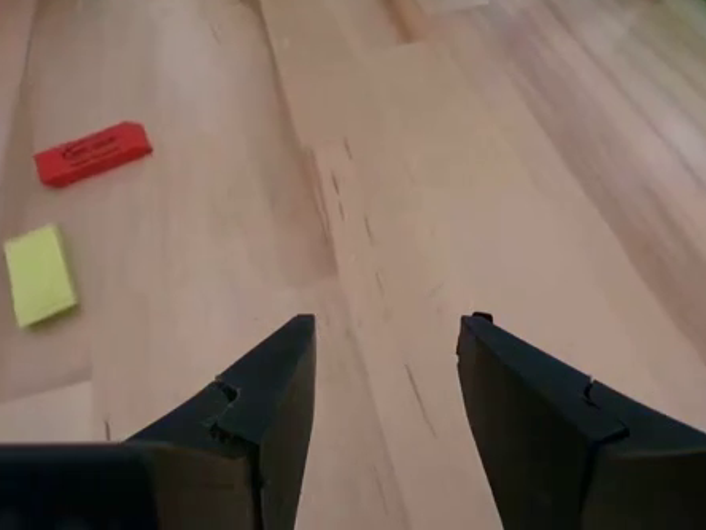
Hey, how wide's the green eraser (cm)?

Best guess: 2 cm.

The green eraser — depth (cm)?

Roughly 20 cm from the viewpoint.

